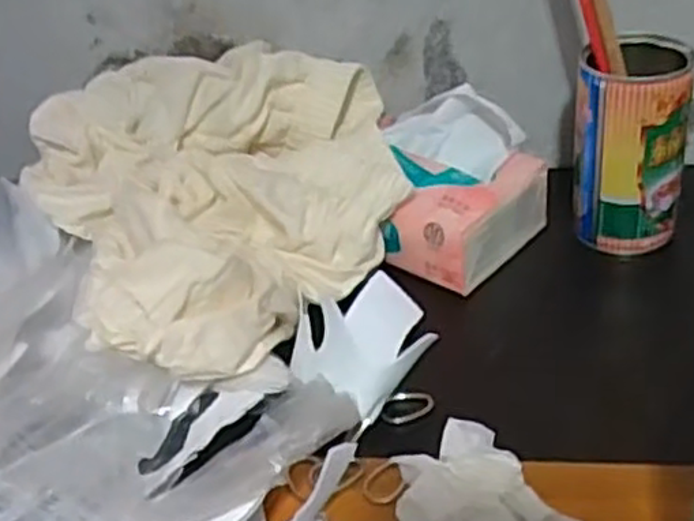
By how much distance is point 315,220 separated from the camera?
20.06 inches

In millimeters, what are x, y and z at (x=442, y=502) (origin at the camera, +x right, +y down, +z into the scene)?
(40, 102, 365)

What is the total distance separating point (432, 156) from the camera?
55.7 centimetres

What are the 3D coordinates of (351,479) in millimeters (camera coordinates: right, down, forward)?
(2, 108, 425)

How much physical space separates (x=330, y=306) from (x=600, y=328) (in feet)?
0.778

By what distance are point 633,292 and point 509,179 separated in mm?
131

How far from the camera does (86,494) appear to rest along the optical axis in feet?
1.163

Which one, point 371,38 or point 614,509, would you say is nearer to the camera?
point 614,509

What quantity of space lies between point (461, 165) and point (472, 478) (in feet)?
0.735

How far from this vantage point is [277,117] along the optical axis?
0.601 meters

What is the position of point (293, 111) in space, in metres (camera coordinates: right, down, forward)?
(-0.037, -0.104, 0.603)

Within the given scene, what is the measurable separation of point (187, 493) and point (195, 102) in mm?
326

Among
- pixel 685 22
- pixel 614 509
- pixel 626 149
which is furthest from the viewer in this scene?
pixel 685 22

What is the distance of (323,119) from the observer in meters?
0.607

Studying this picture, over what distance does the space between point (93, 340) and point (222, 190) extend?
0.139 metres

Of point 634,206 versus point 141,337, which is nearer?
point 141,337

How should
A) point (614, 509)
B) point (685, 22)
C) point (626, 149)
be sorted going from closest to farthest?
point (614, 509) → point (626, 149) → point (685, 22)

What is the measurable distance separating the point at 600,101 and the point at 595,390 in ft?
0.713

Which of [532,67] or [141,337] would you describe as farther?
[532,67]

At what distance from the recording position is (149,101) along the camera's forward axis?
0.601 meters

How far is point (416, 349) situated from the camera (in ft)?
1.473

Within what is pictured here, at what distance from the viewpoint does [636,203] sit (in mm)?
519

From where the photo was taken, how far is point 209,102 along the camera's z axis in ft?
1.919
